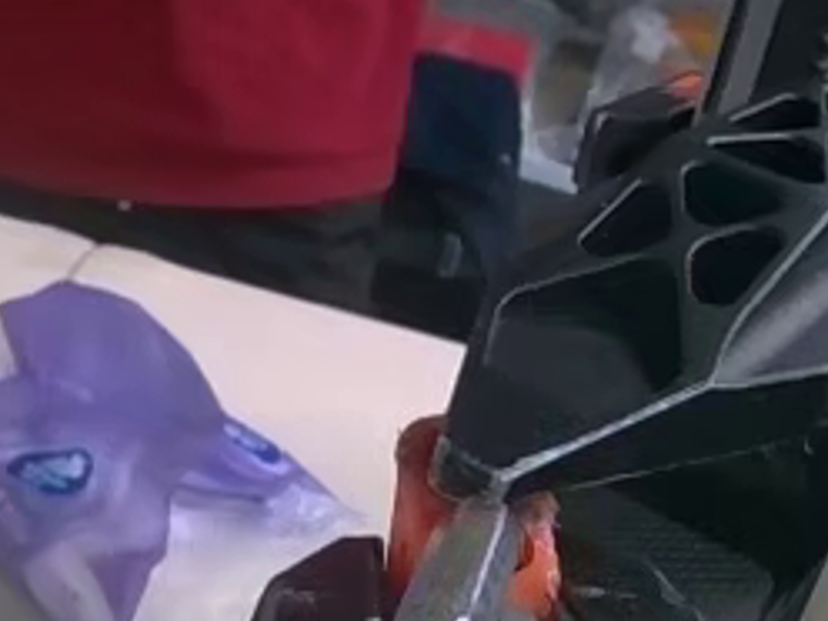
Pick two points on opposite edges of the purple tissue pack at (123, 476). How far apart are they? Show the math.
Real size ≈ 7.6 cm
Endpoints: (18, 585), (209, 389)
Apparent size = √((209 - 18)² + (585 - 389)²) = 274 px
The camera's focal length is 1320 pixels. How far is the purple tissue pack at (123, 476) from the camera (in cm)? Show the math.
Depth = focal length × real size / apparent size = 1320 × 7.6 / 274 = 36.6 cm
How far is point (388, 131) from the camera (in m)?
0.77
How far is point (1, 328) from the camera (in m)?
0.39
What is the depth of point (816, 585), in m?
0.15
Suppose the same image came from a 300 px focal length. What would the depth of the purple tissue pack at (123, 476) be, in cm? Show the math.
Depth = focal length × real size / apparent size = 300 × 7.6 / 274 = 8.3 cm
